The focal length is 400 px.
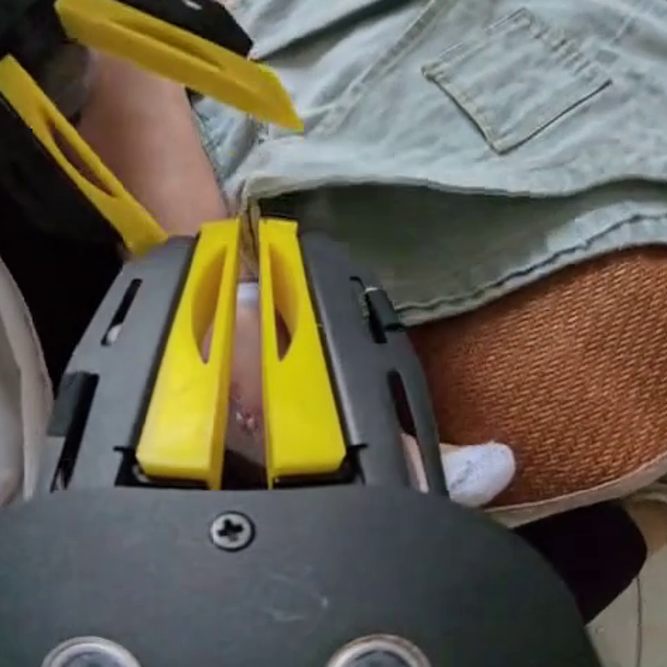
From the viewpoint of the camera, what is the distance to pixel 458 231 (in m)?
0.26

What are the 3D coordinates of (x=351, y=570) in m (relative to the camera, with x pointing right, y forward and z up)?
(0.003, 0.052, -0.033)

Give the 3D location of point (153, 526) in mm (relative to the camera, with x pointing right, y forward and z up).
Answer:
(-24, 51, -29)

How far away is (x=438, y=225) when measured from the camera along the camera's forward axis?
260 mm

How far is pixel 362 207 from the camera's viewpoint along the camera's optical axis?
0.27 metres

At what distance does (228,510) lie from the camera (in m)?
0.06

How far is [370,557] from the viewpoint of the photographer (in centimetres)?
5.3

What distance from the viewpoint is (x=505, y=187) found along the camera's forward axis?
9.23 inches

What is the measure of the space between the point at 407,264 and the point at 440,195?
0.173ft

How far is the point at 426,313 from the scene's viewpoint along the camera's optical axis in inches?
10.20

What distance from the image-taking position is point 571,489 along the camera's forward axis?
220 millimetres

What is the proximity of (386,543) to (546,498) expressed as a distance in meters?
0.23

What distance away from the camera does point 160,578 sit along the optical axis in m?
0.05

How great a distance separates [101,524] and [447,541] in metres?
0.05

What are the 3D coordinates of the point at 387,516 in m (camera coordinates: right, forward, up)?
(0.009, 0.057, -0.027)
